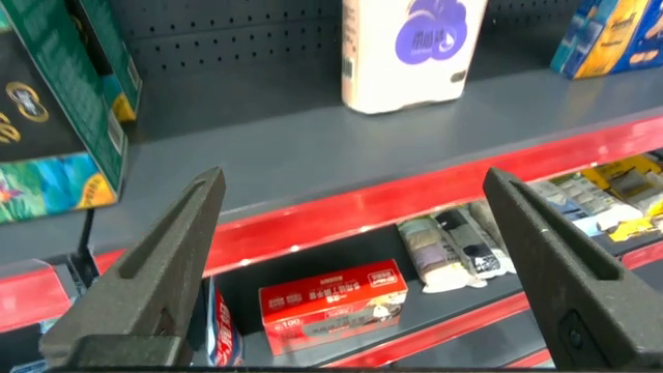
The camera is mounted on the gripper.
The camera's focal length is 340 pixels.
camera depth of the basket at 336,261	Not in frame.
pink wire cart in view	No.
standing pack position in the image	408,47
